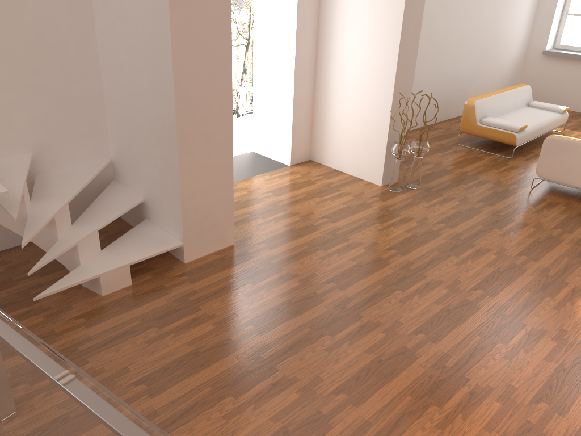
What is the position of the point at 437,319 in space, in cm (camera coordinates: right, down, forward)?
(103, 71, 351)

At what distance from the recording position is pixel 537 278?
159 inches

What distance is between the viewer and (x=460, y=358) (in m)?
3.15

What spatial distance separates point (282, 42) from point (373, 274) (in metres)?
3.06

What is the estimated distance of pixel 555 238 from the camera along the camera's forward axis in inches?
185

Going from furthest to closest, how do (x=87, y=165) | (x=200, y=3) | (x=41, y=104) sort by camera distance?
(x=87, y=165) > (x=41, y=104) > (x=200, y=3)

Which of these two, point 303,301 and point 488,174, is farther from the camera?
point 488,174

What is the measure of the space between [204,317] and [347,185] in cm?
277

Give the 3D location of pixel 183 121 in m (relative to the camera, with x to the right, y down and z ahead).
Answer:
(-0.76, -0.68, 3.57)

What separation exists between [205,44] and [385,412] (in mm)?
2620

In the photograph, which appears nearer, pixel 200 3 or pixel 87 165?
pixel 200 3

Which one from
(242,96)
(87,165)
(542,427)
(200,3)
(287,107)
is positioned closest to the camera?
(542,427)

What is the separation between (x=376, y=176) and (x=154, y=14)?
3137 millimetres

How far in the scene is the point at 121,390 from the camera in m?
2.81

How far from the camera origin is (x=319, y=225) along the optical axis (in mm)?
4750

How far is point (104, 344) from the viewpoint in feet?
10.3

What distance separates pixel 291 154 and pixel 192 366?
3.58 m

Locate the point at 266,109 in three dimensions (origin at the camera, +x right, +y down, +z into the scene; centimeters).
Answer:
(-29, -133, 621)

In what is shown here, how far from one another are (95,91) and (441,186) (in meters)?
3.77

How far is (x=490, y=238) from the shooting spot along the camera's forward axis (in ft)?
15.2

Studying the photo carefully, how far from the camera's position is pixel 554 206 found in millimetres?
5370

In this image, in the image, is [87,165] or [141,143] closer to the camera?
[141,143]

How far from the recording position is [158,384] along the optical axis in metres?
2.86
